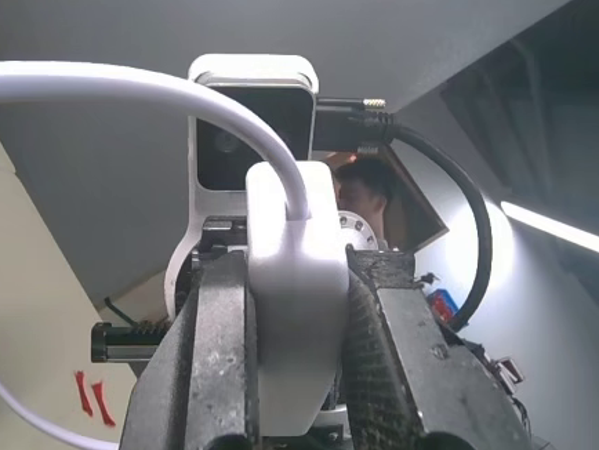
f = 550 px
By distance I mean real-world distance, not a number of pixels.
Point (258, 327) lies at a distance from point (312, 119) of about 107 millimetres.
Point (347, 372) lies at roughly 91 millimetres from the camera.
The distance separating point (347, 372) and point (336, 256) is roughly 21 millimetres.
